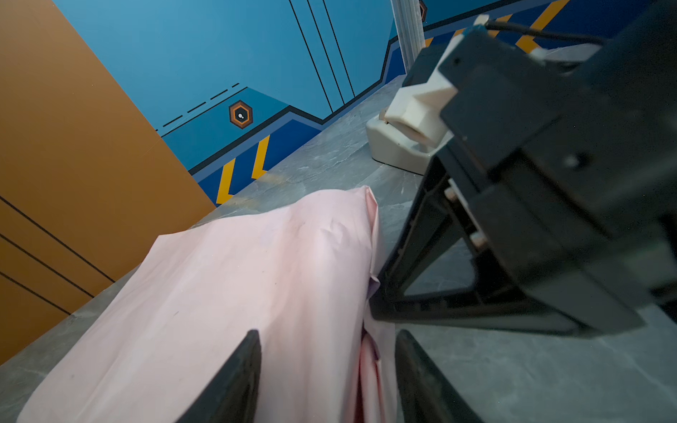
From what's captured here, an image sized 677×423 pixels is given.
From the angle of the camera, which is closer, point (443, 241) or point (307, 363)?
point (307, 363)

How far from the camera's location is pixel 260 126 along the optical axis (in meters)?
0.476

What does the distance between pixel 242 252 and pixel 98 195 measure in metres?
0.375

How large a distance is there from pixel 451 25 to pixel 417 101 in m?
0.561

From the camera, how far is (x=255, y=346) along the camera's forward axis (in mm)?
87

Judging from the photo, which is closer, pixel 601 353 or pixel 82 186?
pixel 601 353

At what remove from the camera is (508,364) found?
0.439 ft

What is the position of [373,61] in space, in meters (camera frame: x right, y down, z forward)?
(0.084, -0.344, 0.587)

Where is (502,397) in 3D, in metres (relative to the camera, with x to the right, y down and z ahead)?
(0.082, 0.087, 0.125)

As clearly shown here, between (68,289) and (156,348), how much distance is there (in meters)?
0.421

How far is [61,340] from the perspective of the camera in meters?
0.323

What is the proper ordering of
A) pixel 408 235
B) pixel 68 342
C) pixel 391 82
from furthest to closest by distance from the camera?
pixel 391 82 → pixel 68 342 → pixel 408 235

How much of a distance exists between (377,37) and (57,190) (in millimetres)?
668

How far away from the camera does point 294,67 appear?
0.486m

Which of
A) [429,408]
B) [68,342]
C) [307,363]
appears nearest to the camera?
[429,408]

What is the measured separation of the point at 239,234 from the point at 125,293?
0.102 meters

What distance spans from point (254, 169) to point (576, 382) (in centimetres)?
49.5

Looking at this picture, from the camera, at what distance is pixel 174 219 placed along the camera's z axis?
1.413 feet

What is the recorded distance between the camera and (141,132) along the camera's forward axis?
37.4 centimetres

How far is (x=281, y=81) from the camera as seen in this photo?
0.478 m

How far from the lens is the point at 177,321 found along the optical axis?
135 millimetres

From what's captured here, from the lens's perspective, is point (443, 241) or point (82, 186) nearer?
point (443, 241)

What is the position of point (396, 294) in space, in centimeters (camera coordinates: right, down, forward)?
(2.9, 3.9, 12.4)
